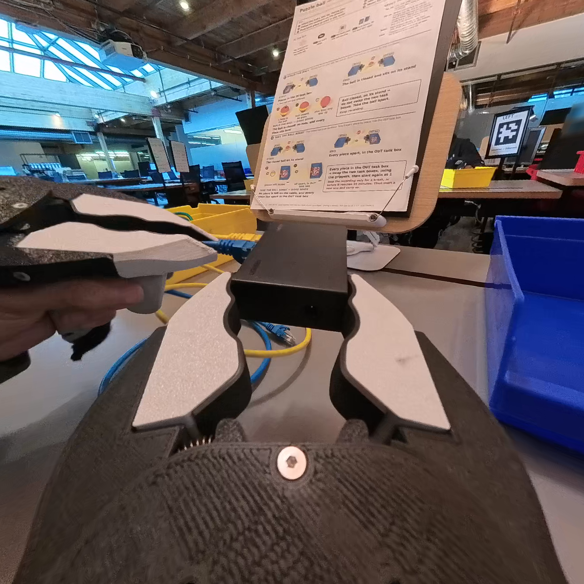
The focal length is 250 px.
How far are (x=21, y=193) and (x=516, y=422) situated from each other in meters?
0.342

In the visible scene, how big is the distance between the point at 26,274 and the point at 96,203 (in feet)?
0.204

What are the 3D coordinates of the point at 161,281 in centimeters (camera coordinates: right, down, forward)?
(-8.2, -0.6, 15.4)

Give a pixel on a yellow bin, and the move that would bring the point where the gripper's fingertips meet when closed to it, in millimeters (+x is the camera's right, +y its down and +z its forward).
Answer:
(221, 218), offset (-139, -137, 336)

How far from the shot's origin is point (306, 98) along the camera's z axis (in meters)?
0.456

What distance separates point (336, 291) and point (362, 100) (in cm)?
44.2

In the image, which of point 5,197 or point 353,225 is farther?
point 353,225

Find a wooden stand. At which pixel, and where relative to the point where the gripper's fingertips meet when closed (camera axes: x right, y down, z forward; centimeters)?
(439, 152), offset (20.9, -19.0, 20.2)

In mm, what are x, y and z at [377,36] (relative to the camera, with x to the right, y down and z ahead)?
(142, -425, 407)

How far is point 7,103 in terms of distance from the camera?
4.738 metres

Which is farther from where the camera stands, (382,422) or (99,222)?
(99,222)

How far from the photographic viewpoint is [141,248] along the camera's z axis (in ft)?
0.439

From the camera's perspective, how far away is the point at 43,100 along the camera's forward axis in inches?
194.92

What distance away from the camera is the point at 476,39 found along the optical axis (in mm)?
4067

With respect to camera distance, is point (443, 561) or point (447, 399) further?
point (447, 399)

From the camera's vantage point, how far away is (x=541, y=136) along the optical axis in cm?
222.2

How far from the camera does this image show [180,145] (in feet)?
9.513

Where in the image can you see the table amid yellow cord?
[284,351]

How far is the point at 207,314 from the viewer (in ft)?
0.317

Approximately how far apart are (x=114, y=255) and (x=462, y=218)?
4.289m
